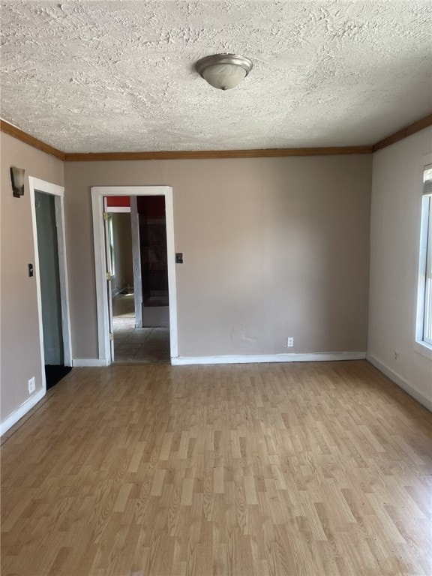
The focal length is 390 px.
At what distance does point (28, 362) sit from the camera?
11.3ft

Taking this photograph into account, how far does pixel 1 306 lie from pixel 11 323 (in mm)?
213

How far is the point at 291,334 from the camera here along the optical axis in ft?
15.0

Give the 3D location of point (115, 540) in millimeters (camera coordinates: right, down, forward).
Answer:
(-504, 1260, 1942)

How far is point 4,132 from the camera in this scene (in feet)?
10.0

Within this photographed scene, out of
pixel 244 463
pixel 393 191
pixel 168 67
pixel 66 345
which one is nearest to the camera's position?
pixel 168 67

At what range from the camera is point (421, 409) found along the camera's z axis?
3.29 metres

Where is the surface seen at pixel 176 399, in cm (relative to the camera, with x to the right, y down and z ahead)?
(-37, 104, 363)

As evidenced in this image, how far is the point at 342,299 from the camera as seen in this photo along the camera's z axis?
4516 millimetres

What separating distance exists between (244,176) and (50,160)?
206 cm

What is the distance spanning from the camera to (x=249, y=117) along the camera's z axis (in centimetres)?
309

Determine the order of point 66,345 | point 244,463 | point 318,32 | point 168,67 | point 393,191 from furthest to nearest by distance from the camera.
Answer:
point 66,345, point 393,191, point 244,463, point 168,67, point 318,32

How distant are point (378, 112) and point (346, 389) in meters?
2.47

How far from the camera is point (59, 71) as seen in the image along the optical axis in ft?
7.06

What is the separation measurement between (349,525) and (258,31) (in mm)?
2462

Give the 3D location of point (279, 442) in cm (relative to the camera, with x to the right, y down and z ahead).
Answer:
(46, 113, 284)

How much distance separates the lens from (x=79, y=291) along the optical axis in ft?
14.8

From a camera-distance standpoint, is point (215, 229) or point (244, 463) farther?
point (215, 229)

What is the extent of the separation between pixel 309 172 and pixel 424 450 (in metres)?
2.98

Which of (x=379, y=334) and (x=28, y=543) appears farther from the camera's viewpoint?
(x=379, y=334)

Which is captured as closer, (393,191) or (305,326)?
(393,191)

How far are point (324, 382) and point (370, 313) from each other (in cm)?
108

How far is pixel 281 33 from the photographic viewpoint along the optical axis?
180 centimetres
